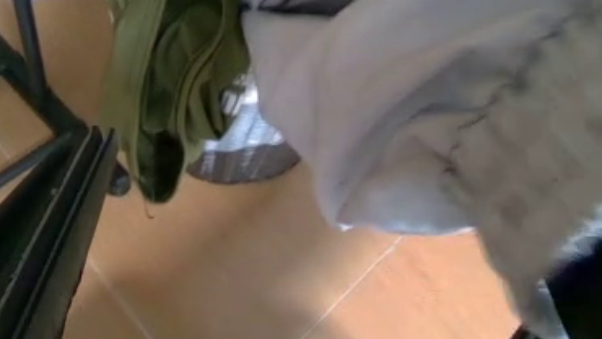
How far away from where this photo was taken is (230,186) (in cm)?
88.8

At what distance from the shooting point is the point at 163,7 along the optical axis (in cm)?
42.5

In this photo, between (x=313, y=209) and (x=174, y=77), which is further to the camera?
(x=313, y=209)

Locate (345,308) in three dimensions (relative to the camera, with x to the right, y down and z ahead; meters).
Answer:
(0.071, 0.225, 0.870)

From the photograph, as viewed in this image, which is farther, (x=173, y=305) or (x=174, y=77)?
(x=173, y=305)

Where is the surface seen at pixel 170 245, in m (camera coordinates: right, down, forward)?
(-0.204, 0.117, 0.815)

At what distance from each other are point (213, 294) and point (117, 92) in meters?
0.419

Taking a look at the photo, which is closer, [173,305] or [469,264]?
[173,305]

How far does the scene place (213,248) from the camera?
0.835 metres

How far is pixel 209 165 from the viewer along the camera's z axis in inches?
32.04

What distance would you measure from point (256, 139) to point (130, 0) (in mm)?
301

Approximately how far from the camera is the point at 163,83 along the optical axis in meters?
0.478

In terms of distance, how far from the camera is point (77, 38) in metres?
0.921

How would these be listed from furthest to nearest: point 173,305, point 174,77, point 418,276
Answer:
point 418,276 → point 173,305 → point 174,77

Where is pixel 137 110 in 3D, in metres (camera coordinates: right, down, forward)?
(-0.152, -0.056, 0.485)

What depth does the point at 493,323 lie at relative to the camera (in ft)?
3.135

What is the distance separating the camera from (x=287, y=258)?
870mm

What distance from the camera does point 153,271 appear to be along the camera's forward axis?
2.595ft

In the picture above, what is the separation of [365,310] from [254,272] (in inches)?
7.65

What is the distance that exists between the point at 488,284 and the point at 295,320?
1.235 ft

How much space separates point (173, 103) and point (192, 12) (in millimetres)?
88

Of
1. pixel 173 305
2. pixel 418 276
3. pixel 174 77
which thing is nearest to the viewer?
pixel 174 77

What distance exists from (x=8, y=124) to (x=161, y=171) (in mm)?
417
